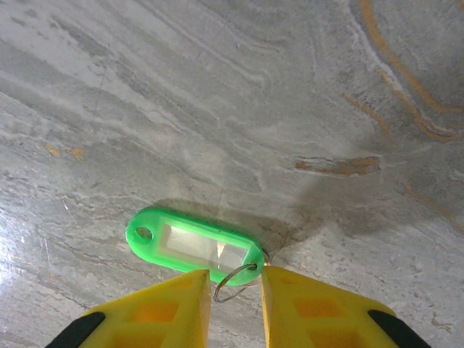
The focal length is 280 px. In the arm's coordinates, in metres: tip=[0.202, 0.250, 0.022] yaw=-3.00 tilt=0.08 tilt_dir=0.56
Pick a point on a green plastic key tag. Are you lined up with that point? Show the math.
Green plastic key tag: pixel (192, 246)
Spot straight below the gripper: (237, 268)
Error right in the image ≈ -0.015 m
Error up in the image ≈ 0.007 m
Image right, in the arm's axes = (cos(yaw), sin(yaw)) = (cos(-3.00), sin(-3.00)) = (-0.990, -0.141)
Image up, in the arm's axes = (-sin(yaw), cos(yaw)) = (0.141, -0.990)
Move = error right · image right + error up · image up = -0.015 · (-0.990, -0.141) + 0.007 · (0.141, -0.990) = (0.016, -0.005) m
New position = tip + move = (0.202, 0.250) + (0.016, -0.005) = (0.218, 0.245) m
Length of the move = √(0.016² + (-0.005)²) = 0.017 m
Lined up (within 0.02 m)? 0.017 < 0.02, so yes
